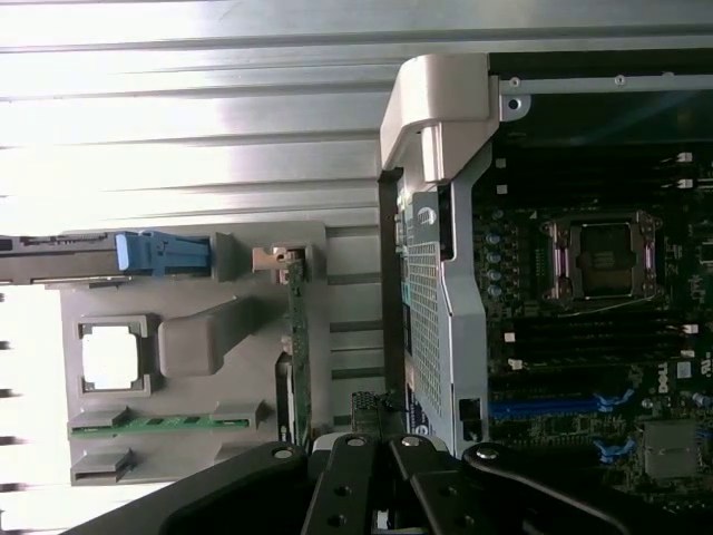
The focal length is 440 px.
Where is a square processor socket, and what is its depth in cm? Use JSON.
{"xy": [603, 251], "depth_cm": 35.2}
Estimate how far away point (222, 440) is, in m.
0.361
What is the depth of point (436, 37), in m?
0.364
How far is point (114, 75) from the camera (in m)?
0.358
